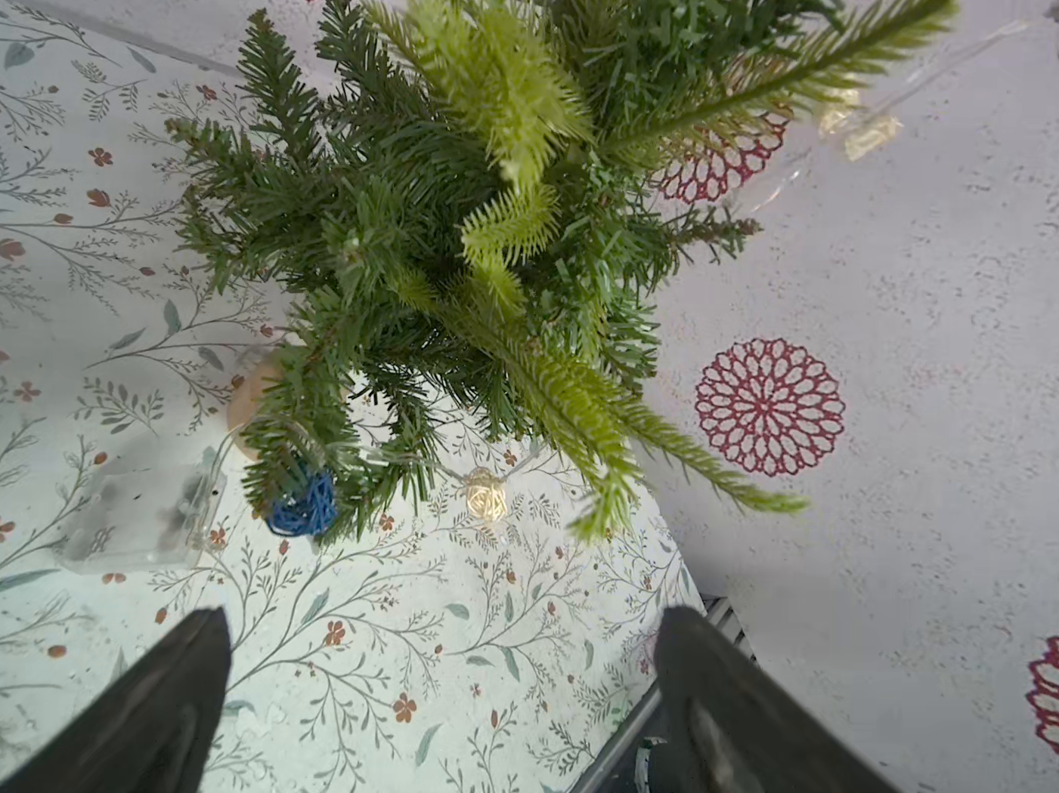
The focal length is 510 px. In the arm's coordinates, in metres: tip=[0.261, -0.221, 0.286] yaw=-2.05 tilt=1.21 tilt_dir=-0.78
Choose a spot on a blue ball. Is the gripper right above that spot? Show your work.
Blue ball: at (303, 507)
Spot straight below the gripper: (127, 705)
Offset right in the image: about 0.007 m
Offset up in the image: about 0.054 m
Image right, in the arm's axes = (cos(yaw), sin(yaw)) = (cos(-2.05), sin(-2.05)) = (-0.461, -0.887)
Image up, in the arm's axes = (-sin(yaw), cos(yaw)) = (0.887, -0.461)
Move = offset right * image right + offset up * image up = 0.007 * (-0.461, -0.887) + 0.054 * (0.887, -0.461) = (0.045, -0.031) m
New position = tip + move = (0.261, -0.221) + (0.045, -0.031) = (0.306, -0.252) m
Length of the move = sqrt(0.045^2 + (-0.031)^2) = 0.055 m
Lined up (within 0.02 m)? 0.055 >= 0.02, so no
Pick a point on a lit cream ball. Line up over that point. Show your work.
Lit cream ball: at (484, 495)
Spot straight below the gripper: (127, 705)
Offset right in the image: about 0.239 m
Offset up in the image: about 0.160 m
Image right, in the arm's axes = (cos(yaw), sin(yaw)) = (cos(-2.05), sin(-2.05)) = (-0.461, -0.887)
Image up, in the arm's axes = (-sin(yaw), cos(yaw)) = (0.887, -0.461)
Move = offset right * image right + offset up * image up = 0.239 * (-0.461, -0.887) + 0.160 * (0.887, -0.461) = (0.032, -0.286) m
New position = tip + move = (0.261, -0.221) + (0.032, -0.286) = (0.293, -0.507) m
Length of the move = sqrt(0.032^2 + (-0.286)^2) = 0.288 m
Lined up already (within 0.02 m)? 0.288 >= 0.02, so no
